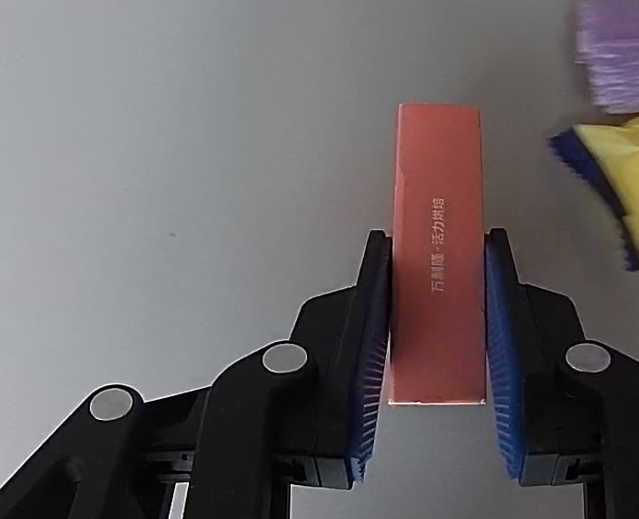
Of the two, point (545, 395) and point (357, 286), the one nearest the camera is point (545, 395).
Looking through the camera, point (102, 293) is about 15.4 cm away.
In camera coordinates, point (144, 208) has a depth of 16.1 cm.
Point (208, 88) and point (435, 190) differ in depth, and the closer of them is point (435, 190).
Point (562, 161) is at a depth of 15.3 cm.
